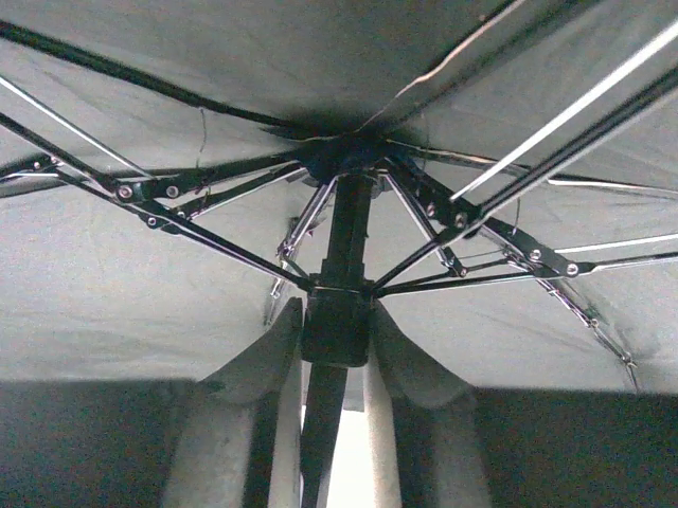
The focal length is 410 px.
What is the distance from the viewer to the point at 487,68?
0.160 metres

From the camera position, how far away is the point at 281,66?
16.3 cm

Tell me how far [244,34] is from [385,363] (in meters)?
0.133

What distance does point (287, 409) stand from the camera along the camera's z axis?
0.278 ft

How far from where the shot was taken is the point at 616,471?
0.029 m

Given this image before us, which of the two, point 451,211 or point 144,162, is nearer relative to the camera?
point 451,211

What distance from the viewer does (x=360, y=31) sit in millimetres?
150

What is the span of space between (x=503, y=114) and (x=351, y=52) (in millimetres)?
72

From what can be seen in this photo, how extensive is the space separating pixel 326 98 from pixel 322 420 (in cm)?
12.6

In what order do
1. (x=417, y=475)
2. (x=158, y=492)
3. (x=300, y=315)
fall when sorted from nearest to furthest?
(x=158, y=492)
(x=417, y=475)
(x=300, y=315)

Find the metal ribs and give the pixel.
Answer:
(201, 227)

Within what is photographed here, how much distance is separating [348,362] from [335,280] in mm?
28

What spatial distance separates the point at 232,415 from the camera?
4.5 centimetres

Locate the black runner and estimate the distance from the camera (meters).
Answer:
[338,327], 0.136 meters

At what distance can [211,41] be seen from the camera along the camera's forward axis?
0.157 meters

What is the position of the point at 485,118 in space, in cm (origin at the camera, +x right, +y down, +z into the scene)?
(6.4, -6.2, 18.0)

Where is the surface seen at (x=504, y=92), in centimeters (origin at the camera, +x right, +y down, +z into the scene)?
(6.8, -6.9, 16.9)

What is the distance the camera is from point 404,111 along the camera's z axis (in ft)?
0.583

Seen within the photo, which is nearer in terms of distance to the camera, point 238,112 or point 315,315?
point 315,315
